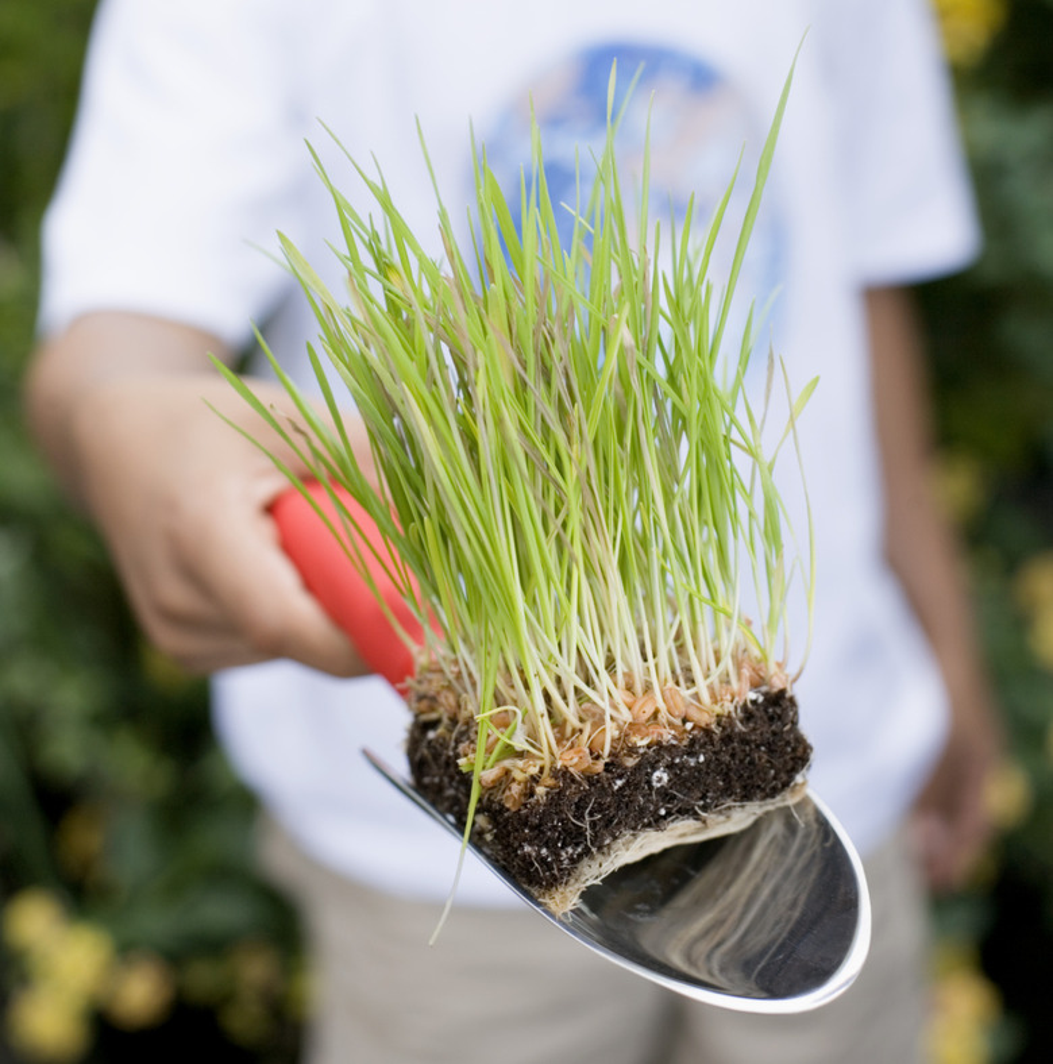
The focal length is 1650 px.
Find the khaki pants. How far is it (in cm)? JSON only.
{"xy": [571, 986], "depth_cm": 79.4}
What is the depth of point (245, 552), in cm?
54.6
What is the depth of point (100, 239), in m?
0.701
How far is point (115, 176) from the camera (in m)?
0.710
